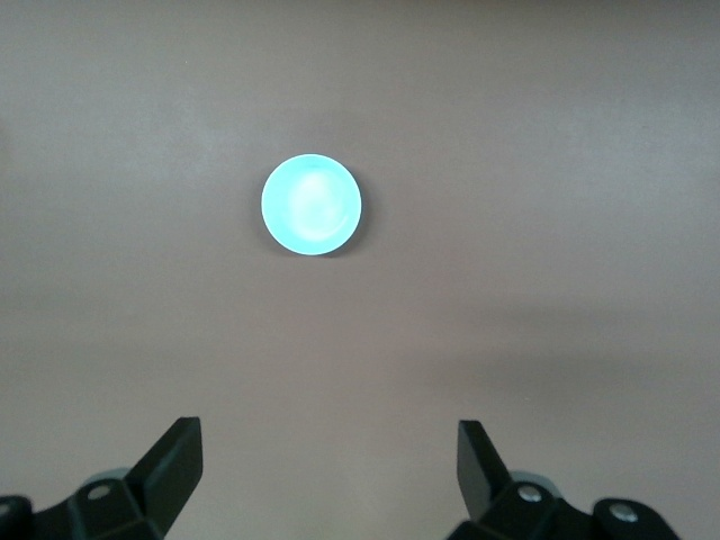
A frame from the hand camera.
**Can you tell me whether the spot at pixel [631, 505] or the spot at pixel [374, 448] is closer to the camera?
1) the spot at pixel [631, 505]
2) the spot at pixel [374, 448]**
1

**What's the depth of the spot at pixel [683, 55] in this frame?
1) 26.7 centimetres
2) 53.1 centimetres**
2

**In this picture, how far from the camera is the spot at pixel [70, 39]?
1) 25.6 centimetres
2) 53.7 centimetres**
2

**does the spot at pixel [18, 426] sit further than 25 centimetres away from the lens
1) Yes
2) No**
1

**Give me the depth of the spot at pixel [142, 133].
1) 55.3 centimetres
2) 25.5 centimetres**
1

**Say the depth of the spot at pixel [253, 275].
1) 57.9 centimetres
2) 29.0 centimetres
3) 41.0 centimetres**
1

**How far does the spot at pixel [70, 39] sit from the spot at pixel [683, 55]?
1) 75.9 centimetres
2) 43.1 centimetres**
1

